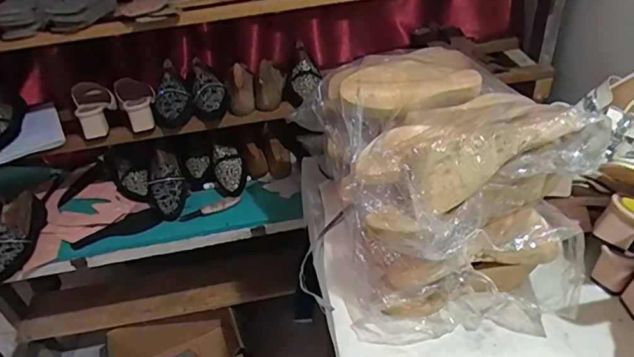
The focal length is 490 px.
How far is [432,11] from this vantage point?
1.35 meters

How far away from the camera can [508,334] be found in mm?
668

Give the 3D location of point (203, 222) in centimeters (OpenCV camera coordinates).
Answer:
(-26.4, 10.2, 113.1)

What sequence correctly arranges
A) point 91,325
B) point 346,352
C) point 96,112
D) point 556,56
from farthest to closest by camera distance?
point 91,325, point 556,56, point 96,112, point 346,352

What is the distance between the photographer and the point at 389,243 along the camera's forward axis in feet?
1.99

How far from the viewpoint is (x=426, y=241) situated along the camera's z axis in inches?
21.25

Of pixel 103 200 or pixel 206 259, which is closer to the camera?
pixel 103 200

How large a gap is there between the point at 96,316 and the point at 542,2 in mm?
1505

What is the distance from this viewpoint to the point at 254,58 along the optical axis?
1.33 metres

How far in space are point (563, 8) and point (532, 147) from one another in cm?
80.2

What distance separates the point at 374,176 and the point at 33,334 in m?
1.31

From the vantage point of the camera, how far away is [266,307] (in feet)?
4.86

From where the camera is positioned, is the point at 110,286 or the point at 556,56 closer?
the point at 556,56

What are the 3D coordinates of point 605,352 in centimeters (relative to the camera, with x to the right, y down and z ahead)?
(37.1, 22.4, 63.0)

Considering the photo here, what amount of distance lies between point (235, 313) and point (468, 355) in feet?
3.21

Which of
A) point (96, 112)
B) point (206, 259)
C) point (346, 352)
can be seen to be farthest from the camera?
point (206, 259)

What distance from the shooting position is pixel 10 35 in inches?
38.63

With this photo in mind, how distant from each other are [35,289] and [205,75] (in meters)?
0.98

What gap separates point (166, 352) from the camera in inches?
63.64

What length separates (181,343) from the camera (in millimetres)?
1630

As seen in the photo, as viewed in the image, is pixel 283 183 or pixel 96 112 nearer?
pixel 96 112

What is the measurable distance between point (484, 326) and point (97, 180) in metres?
1.07

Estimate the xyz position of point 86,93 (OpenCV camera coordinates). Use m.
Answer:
(-0.565, -0.210, 1.191)
